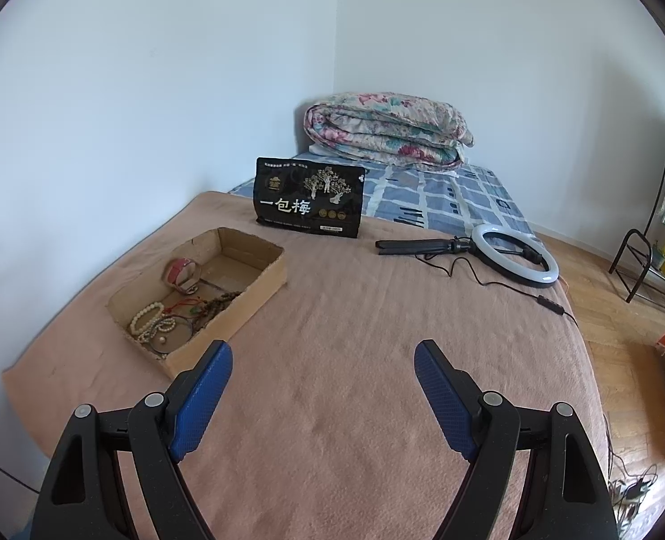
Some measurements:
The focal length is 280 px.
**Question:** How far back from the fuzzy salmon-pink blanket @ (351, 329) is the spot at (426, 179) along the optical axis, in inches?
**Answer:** 25.0

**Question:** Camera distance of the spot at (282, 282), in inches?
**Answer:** 17.3

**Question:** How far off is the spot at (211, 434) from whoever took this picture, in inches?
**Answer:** 9.5

